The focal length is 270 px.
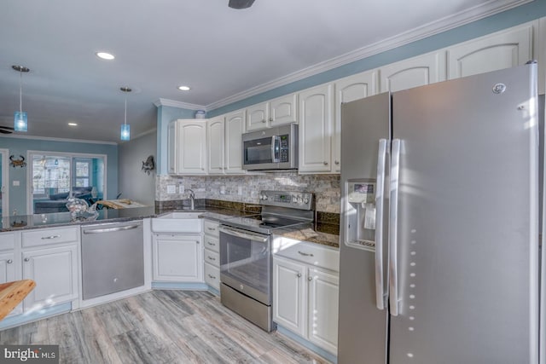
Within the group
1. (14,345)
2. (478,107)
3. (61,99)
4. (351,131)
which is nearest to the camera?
(478,107)

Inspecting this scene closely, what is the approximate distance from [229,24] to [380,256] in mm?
1866

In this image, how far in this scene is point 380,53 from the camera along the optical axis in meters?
2.30

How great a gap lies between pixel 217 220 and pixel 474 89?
99.0 inches

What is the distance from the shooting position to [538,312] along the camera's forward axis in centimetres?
111

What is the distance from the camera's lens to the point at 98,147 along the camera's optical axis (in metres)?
8.59

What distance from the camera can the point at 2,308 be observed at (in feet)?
3.49

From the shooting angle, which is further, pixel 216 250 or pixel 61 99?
pixel 61 99

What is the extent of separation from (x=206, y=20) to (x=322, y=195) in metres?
1.77

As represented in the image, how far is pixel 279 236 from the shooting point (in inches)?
89.8

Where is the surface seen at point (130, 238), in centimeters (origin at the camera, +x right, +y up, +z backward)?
(-163, -64, -312)

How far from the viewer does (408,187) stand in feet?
4.42

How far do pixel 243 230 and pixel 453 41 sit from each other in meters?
2.23

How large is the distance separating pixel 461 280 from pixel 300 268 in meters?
1.10

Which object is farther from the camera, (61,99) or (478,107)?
(61,99)

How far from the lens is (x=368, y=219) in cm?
161

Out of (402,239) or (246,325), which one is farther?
(246,325)

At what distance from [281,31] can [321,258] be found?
1.74 m

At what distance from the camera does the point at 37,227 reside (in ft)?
8.30

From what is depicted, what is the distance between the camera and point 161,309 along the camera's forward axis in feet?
9.20

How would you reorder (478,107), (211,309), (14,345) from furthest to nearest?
(211,309)
(14,345)
(478,107)

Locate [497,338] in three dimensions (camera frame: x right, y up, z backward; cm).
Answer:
(94, -65, -114)

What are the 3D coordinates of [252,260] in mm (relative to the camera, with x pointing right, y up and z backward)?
(-189, -711, -2471)
